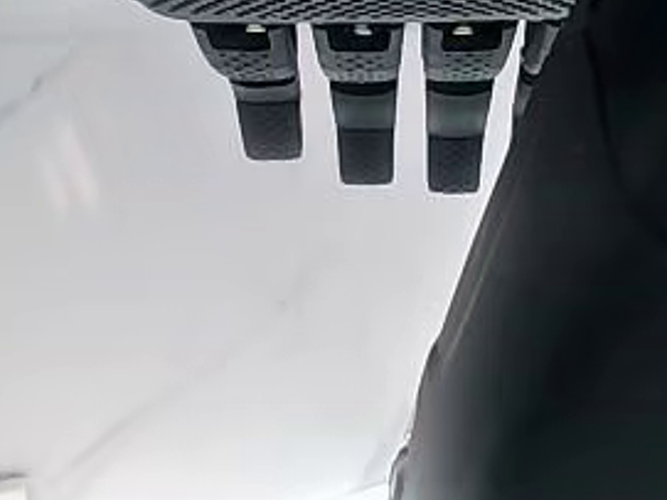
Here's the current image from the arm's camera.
Need the closer of the spot at (x=111, y=107) and the spot at (x=180, y=483) to the camera.
spot at (x=111, y=107)
Need the closer of the spot at (x=345, y=151) and the spot at (x=230, y=464) to the camera.
spot at (x=345, y=151)
Need the closer of the spot at (x=50, y=136) and the spot at (x=286, y=87) to the camera.
spot at (x=286, y=87)
What's the camera's distance to the spot at (x=461, y=488)? Give it in inches.
2.8
Estimate how far the spot at (x=50, y=136) lies from the spot at (x=286, y=87) in the physical scene. Give it in inches.
25.2
